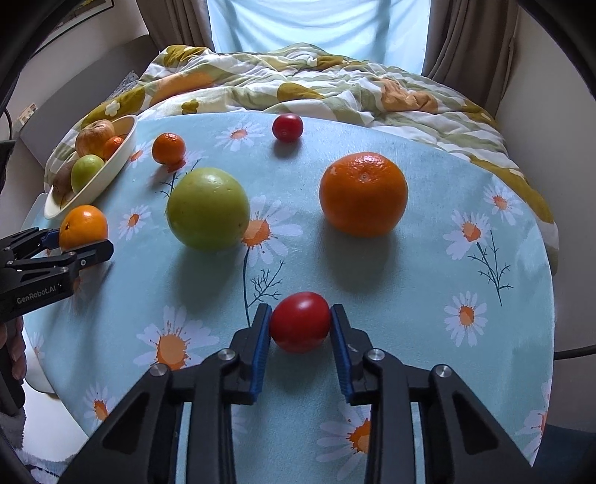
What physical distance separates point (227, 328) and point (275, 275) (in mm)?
46

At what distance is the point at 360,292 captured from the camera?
0.138 metres

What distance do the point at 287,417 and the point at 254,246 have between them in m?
0.113

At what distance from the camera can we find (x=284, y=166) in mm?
191

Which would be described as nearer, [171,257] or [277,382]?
[277,382]

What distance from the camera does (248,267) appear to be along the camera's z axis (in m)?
0.150

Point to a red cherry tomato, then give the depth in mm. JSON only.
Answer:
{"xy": [300, 322], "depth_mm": 105}

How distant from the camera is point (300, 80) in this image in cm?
68.5

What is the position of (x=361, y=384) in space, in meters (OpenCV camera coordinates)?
(0.022, 0.046, 0.069)

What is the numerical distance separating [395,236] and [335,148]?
4.15 inches

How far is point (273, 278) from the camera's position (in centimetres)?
14.6

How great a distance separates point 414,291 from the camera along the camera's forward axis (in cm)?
13.6

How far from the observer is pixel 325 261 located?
0.149 metres

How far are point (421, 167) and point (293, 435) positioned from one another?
23.9 cm

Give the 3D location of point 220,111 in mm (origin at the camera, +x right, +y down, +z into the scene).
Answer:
(-241, -442, 578)

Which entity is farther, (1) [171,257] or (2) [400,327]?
(1) [171,257]

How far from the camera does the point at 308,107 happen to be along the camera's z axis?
1.370 feet

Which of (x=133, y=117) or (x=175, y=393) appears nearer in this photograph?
(x=175, y=393)
